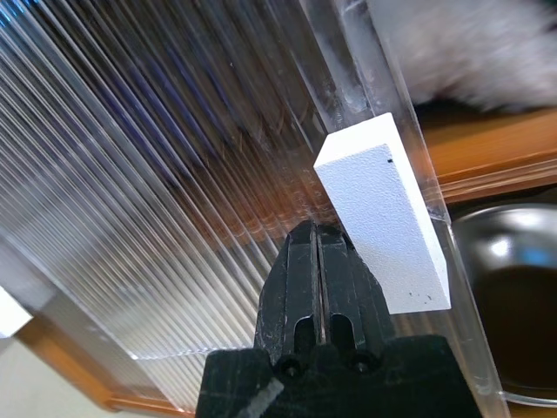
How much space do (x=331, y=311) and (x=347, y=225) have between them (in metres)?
0.029

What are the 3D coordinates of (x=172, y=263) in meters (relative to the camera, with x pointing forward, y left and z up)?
(0.182, 0.055, -0.029)

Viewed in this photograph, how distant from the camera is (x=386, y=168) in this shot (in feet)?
0.274

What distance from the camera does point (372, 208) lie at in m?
0.090

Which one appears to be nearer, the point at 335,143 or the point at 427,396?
the point at 427,396

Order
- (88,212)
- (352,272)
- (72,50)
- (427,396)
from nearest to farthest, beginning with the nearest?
(427,396) → (352,272) → (72,50) → (88,212)

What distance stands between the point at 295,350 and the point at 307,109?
7.5cm

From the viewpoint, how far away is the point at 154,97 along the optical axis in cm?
12.4

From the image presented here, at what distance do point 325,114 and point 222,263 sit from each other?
91 millimetres

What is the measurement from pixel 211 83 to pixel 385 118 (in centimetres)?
6.0

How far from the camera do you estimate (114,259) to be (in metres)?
0.195

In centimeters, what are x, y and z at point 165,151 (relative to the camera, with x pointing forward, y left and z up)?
(14.0, 4.5, 2.4)

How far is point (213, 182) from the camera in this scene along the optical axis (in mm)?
141

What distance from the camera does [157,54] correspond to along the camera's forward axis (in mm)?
116

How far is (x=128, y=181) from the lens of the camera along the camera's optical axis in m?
0.158

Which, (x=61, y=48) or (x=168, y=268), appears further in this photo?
(x=168, y=268)

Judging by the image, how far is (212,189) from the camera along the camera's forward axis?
0.144 m
